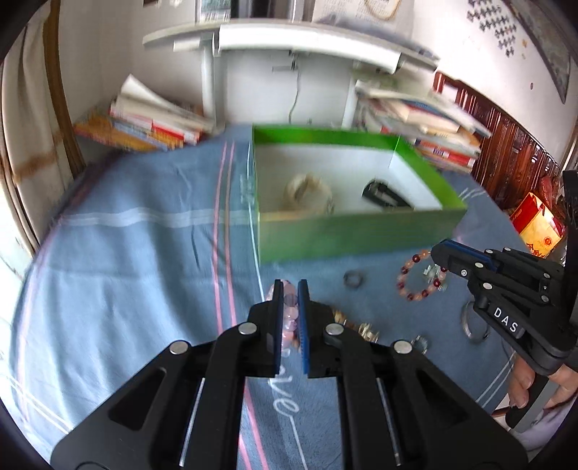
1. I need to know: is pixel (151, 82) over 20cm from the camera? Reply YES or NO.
YES
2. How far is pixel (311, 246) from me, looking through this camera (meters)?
0.219m
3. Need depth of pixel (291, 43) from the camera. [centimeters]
19.6cm
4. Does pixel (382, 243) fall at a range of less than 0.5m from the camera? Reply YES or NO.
YES
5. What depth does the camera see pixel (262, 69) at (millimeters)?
432mm
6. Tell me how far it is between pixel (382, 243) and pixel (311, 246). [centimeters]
8.6cm
